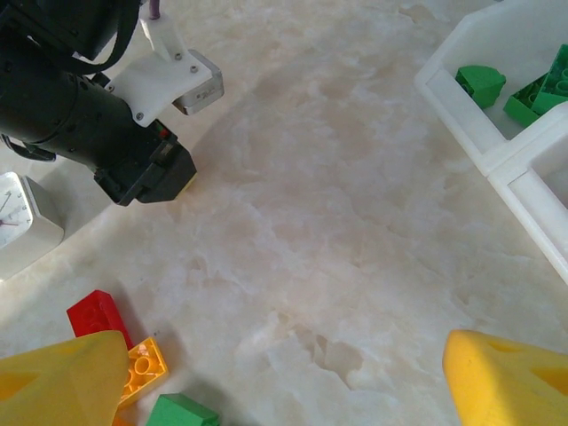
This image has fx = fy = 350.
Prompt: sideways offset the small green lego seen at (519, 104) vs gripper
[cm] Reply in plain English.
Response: Relative to the jaws, the side-to-side position of the small green lego seen at (519, 104) is 21.0 cm right.

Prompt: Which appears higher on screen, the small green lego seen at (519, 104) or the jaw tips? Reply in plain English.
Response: The small green lego seen at (519, 104) is higher in the image.

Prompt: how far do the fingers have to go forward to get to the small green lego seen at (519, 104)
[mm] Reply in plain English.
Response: Looking down the gripper's axis, the fingertips are behind the small green lego seen at (519, 104) by 251 mm.

